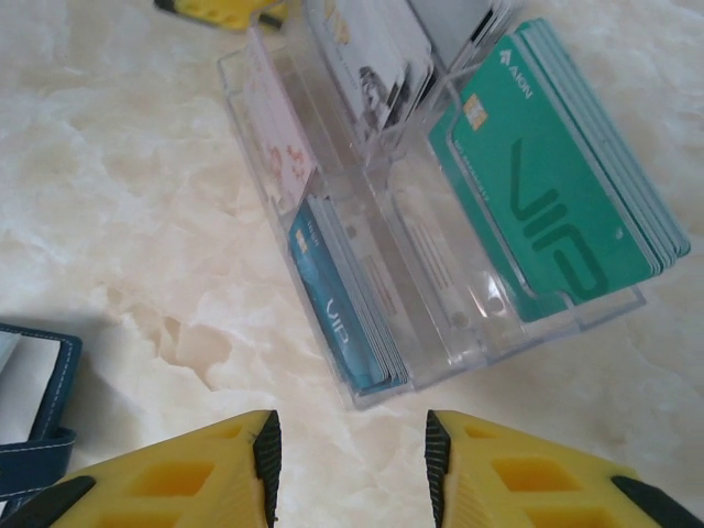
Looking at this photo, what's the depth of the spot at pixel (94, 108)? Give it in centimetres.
26.0 centimetres from the camera.

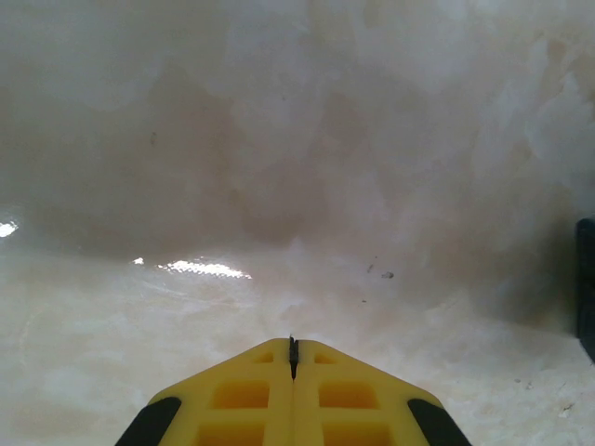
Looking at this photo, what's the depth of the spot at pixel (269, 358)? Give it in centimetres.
8.2 centimetres from the camera.

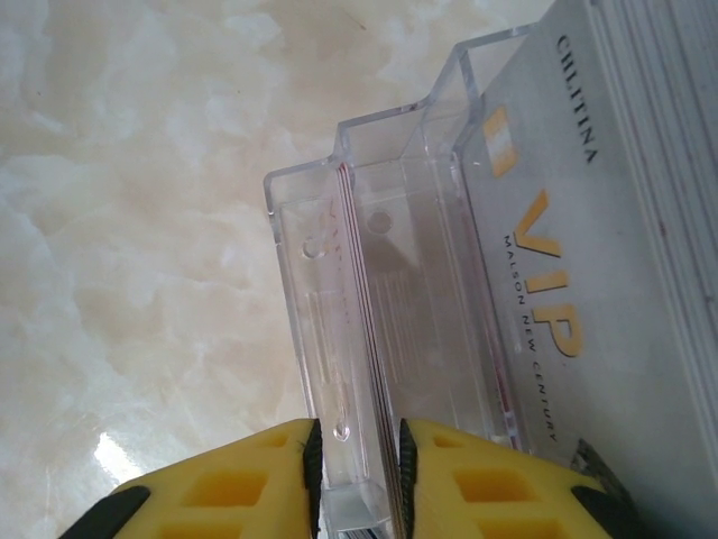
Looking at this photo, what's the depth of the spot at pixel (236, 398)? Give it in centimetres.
15.1 centimetres from the camera.

